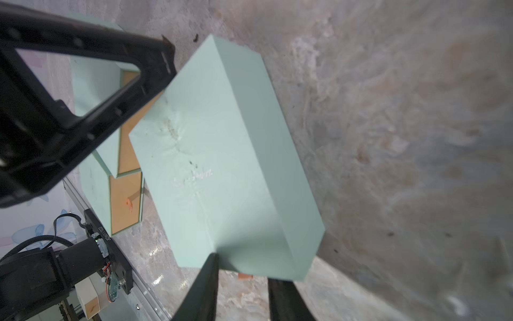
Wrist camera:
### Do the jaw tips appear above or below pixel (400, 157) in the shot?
In the shot, the jaw tips are below pixel (400, 157).

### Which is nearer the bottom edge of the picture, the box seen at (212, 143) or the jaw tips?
The jaw tips are closer to the bottom edge than the box seen at (212, 143).

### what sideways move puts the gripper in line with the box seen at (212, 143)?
Something like 1.5cm left.

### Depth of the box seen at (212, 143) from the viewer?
Approximately 7.8cm.

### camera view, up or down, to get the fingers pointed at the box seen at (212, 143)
Nudge it up.

